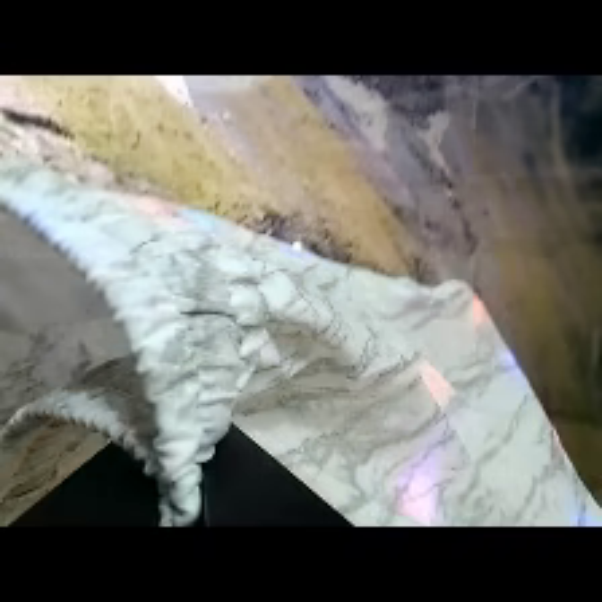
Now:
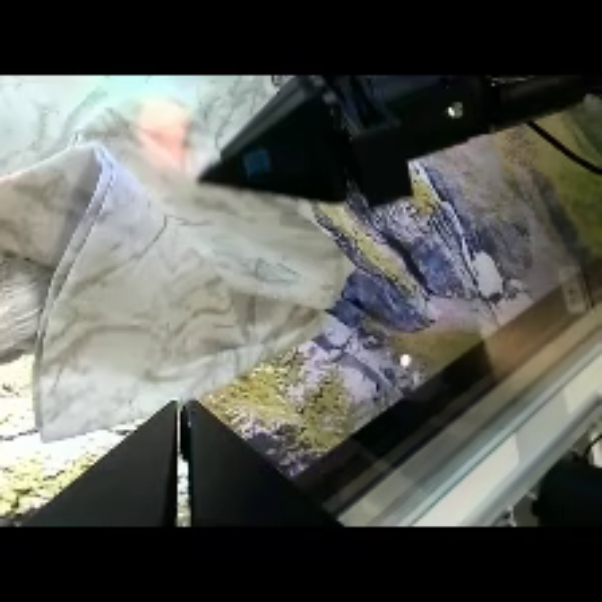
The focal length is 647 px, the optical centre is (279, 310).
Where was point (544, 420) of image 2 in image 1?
out of view
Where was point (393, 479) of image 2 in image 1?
out of view
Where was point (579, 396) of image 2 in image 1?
out of view
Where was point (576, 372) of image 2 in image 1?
out of view
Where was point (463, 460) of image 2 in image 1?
out of view
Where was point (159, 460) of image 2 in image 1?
on the gripper
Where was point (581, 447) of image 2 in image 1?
out of view
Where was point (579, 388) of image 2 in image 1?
out of view
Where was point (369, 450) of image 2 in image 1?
out of view
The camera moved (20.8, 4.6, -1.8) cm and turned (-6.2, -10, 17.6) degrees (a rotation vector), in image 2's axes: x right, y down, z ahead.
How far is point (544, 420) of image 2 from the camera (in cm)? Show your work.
In image 1: out of view, so can't triangulate
Estimated depth ~ 66.4 cm
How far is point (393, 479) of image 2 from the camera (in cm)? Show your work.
In image 1: out of view, so can't triangulate
Estimated depth ~ 56.5 cm
